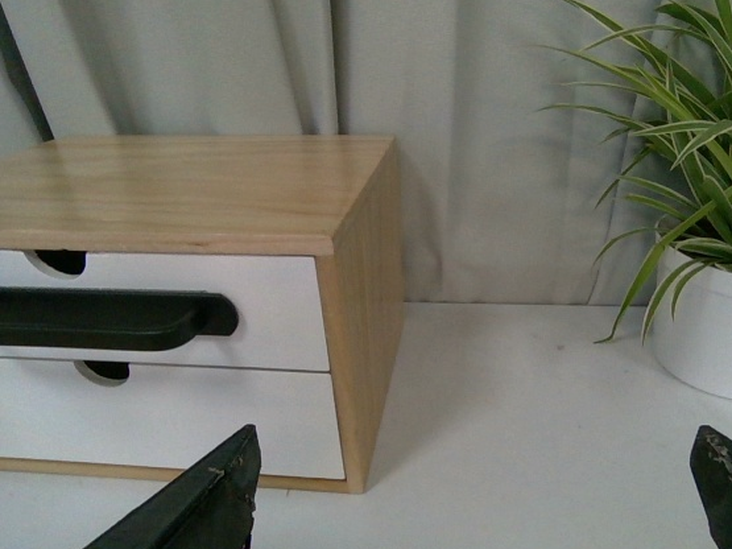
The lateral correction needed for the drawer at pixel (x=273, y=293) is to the left.
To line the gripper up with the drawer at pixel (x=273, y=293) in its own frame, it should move 9.6 cm to the left and 7.0 cm down.
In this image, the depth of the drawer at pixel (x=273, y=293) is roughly 30.6 cm.
